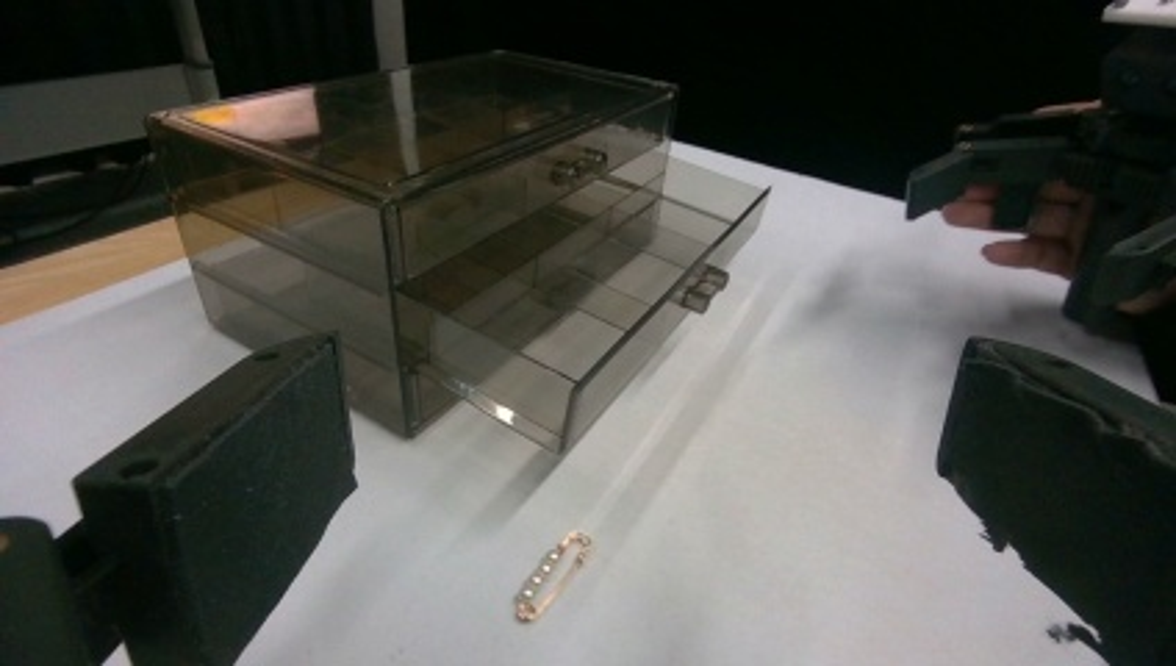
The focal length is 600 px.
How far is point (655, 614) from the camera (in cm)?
19.6
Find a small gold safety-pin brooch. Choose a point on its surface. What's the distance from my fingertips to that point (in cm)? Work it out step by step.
Where the fingertips would meet: pixel (642, 367), depth ≈ 11.2 cm
Small gold safety-pin brooch: pixel (553, 575), depth ≈ 20.3 cm
Forward = object depth - fingertip depth = 20.3 - 11.2 = 9.1 cm
Right of the fingertips ≈ -2.2 cm
Down from the fingertips ≈ 7.6 cm
Distance = sqrt(forward^2 + right^2 + down^2) = sqrt(9.1^2 + (-2.2)^2 + 7.6^2) = 12.1 cm
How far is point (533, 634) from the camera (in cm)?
18.7
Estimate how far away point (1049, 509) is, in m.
0.069
